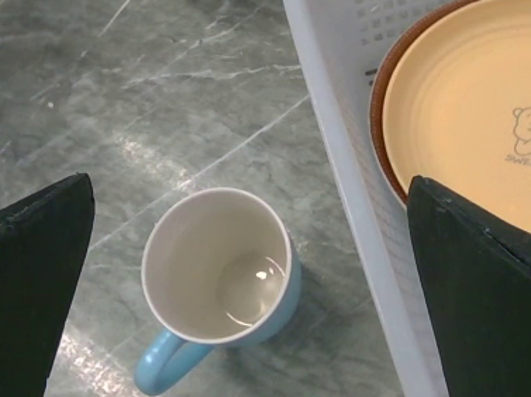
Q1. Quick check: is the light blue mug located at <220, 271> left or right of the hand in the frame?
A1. left

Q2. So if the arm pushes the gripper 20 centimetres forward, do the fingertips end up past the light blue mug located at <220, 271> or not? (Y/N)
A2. Y

